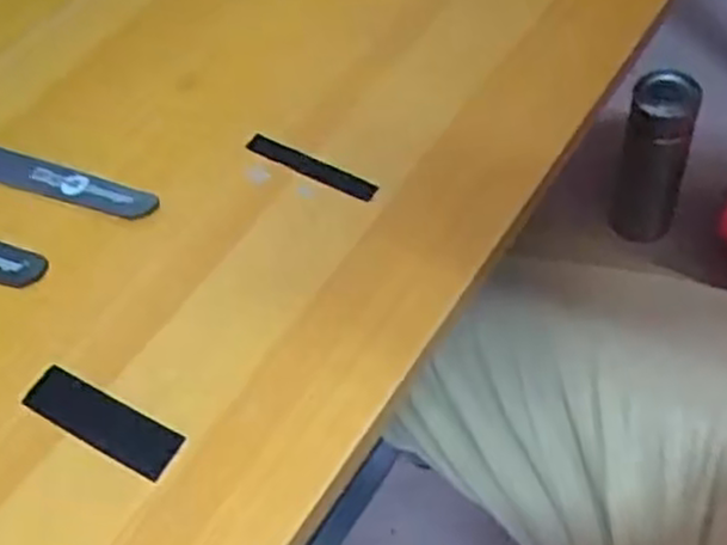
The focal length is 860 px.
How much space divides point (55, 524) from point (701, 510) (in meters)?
0.254

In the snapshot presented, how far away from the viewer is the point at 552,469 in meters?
0.409

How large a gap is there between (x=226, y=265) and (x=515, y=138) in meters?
0.142

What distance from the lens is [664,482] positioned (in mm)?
385

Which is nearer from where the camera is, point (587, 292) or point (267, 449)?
point (267, 449)

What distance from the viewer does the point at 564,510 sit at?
1.349 ft

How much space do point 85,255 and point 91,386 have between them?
6.6 centimetres

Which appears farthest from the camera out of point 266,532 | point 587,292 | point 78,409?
point 587,292

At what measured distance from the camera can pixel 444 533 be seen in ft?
2.515

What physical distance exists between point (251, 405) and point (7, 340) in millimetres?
108

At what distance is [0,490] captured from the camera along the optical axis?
12.31 inches

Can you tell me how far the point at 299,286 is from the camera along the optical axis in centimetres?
35.3

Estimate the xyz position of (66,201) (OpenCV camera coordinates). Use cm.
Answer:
(-13.4, -3.2, 39.1)

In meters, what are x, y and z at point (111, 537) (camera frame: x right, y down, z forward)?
(-0.086, 0.091, 0.298)

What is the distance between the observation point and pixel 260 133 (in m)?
0.405

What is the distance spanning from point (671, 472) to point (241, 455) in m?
0.196

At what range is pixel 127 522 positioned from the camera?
0.299m

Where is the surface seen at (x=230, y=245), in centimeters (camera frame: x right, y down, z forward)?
(-5.7, -1.2, 37.1)

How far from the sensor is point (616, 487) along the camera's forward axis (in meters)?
0.399

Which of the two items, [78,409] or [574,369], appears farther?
[574,369]

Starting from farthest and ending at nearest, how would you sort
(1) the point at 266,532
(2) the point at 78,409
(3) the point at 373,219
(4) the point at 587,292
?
(4) the point at 587,292, (3) the point at 373,219, (2) the point at 78,409, (1) the point at 266,532

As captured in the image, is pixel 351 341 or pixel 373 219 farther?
pixel 373 219

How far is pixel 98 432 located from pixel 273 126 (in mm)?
162
